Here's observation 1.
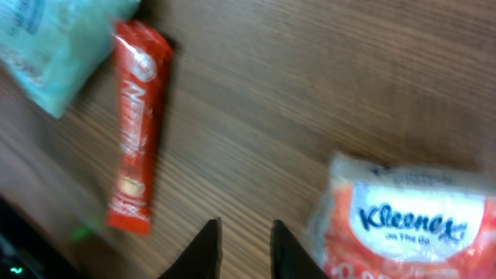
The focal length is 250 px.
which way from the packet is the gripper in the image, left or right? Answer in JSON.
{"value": "left"}
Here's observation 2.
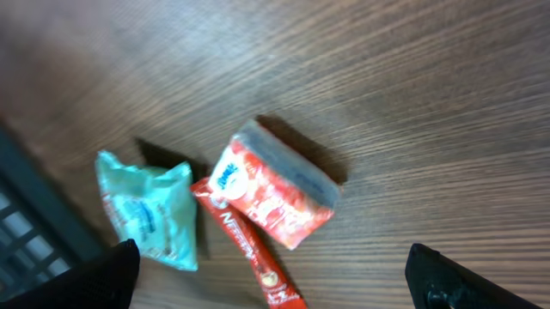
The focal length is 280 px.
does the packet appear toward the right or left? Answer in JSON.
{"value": "left"}
